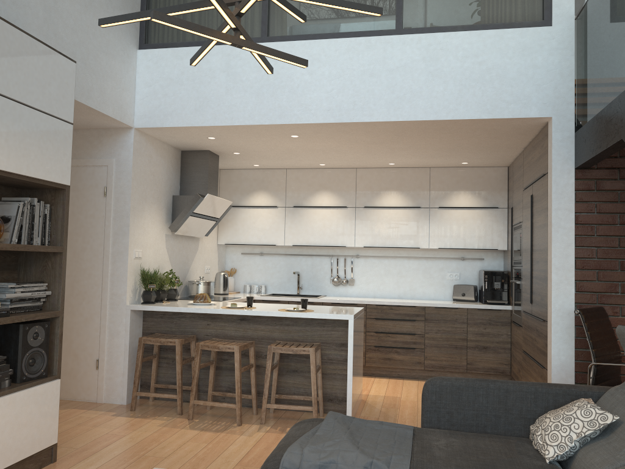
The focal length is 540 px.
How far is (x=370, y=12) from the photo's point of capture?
6.60 ft

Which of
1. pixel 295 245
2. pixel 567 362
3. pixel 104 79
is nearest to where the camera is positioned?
pixel 567 362

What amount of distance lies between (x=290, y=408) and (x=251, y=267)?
3.04 metres

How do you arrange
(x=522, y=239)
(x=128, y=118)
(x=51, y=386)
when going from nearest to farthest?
1. (x=51, y=386)
2. (x=128, y=118)
3. (x=522, y=239)

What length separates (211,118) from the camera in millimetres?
4626

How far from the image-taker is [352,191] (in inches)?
254

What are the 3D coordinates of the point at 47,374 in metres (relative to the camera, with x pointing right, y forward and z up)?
(-1.62, 3.32, -0.86)

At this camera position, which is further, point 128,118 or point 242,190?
point 242,190

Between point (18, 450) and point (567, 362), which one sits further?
point (567, 362)

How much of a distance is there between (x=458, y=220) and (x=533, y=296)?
1.69 meters

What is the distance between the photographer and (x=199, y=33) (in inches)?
69.3

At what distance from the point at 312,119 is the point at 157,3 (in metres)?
1.82

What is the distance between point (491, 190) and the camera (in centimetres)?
614

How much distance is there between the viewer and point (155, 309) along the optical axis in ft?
15.2

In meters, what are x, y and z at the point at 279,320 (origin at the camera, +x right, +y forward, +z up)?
(-0.29, 4.64, -0.74)

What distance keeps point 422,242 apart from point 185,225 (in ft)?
8.79

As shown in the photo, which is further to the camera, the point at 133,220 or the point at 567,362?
the point at 133,220

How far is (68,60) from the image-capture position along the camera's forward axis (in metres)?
3.33

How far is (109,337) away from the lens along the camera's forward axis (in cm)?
470

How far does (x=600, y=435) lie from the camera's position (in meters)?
2.41

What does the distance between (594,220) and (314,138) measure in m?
2.43

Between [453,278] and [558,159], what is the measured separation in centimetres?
265

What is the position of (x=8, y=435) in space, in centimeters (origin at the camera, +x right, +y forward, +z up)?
(-163, 290, -107)
